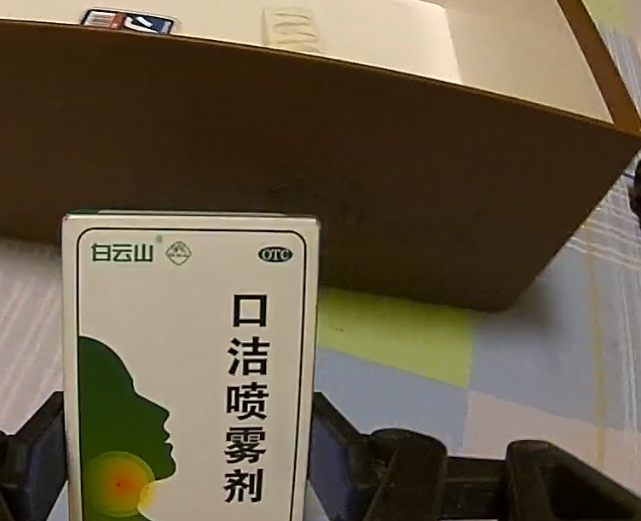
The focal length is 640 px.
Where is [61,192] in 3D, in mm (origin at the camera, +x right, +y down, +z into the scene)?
(-97, -26, 225)

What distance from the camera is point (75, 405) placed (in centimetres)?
12.2

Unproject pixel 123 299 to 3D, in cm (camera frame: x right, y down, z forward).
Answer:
(-4.0, 0.8, 12.4)

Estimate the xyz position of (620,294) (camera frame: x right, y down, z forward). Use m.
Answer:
(0.163, 0.018, 0.315)

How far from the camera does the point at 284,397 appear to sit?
13.2cm

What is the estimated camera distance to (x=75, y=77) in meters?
0.178

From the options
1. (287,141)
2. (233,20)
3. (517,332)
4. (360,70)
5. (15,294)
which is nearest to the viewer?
(360,70)

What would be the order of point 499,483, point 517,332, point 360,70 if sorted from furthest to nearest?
point 517,332, point 360,70, point 499,483

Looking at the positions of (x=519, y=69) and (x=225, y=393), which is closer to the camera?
(x=225, y=393)

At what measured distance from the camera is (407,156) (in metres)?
0.206

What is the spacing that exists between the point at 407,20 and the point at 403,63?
0.049m

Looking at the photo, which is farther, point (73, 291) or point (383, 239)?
point (383, 239)

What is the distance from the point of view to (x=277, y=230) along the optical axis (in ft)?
0.430

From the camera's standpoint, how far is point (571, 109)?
9.61 inches

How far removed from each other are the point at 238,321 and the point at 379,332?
14.7 centimetres

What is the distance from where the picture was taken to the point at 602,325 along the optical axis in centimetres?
30.0

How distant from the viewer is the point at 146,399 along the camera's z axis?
0.410 ft

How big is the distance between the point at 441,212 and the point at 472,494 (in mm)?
145

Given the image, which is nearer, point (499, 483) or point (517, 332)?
point (499, 483)

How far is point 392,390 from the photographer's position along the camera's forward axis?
0.839 feet

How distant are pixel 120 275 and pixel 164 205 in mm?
111

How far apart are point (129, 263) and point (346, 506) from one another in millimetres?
64

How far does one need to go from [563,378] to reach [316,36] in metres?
0.201
